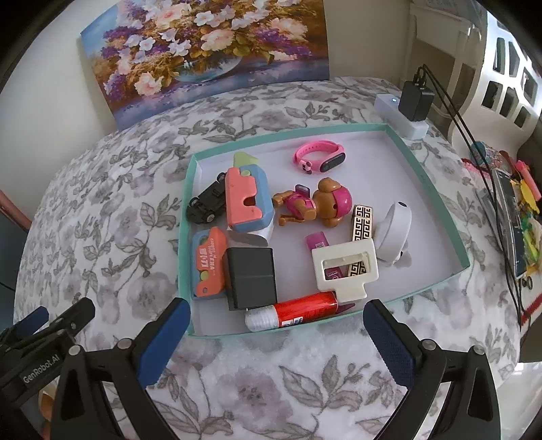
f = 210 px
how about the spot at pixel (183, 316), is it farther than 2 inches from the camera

Yes

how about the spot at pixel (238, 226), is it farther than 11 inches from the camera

No

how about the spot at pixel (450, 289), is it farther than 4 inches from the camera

Yes

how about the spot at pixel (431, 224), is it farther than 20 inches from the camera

No

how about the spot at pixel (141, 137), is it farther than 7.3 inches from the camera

Yes

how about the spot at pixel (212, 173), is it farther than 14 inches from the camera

No

